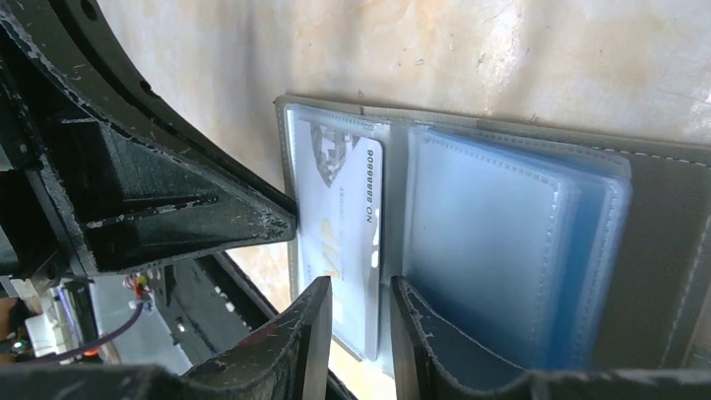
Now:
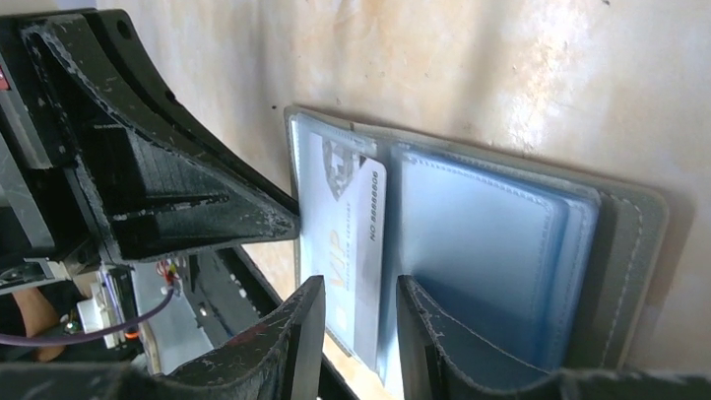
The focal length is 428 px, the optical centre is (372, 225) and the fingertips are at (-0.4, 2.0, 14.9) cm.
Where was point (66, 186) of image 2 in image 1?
[29, 191]
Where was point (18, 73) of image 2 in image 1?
out of view
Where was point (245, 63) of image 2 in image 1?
[236, 53]
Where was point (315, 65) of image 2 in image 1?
[331, 53]
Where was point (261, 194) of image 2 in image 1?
[254, 193]
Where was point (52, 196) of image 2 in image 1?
[11, 203]
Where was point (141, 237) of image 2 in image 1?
[118, 246]
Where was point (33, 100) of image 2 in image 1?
out of view
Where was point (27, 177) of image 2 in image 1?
out of view
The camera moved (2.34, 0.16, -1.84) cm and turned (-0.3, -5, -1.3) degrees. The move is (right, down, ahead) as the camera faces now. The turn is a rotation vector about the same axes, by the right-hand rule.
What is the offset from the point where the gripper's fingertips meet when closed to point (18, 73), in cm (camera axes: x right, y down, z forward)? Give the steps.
Match in image 1: out of view, so can't triangulate
Estimated depth ~ 14.3 cm
Right of the camera ~ -12.1 cm
Down from the camera ~ -5.2 cm
From the fingertips = (right, down, depth) - fingertips = (-12.1, -5.2, 14.3) - (-0.4, 2.0, 14.9) = (-11.7, -7.2, -0.6) cm
Is that point where the fingertips would close? no
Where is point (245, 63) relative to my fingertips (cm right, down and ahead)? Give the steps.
Match in image 1: (236, 53)
Lens distortion: small
Corrected for the turn = (236, 53) rotated by (0.3, 5, 1.3) degrees = (280, 52)
Shift in x = 280 - 245 = 35 px
Pixels from centre = 280 - 372 = -92 px
Depth = (focal length * move right - pixels from centre * move ahead) / shift = (428 * 2.34 - (-92) * (-1.84)) / 35 = (1001.52 - 169.28) / 35 = 832.24 / 35 = 23.8 cm
Right of the camera = (x - centre x) * depth / focal length = (245 - 372) * 23.8 / 428 = -7.1 cm
Down from the camera = (y - centre y) * depth / focal length = (63 - 225) * 23.8 / 428 = -9.0 cm
From the fingertips = (right, down, depth) - fingertips = (-7.1, -9.0, 23.8) - (-0.4, 2.0, 14.9) = (-6.7, -11.0, 8.9) cm
Is that point where the fingertips would close? no
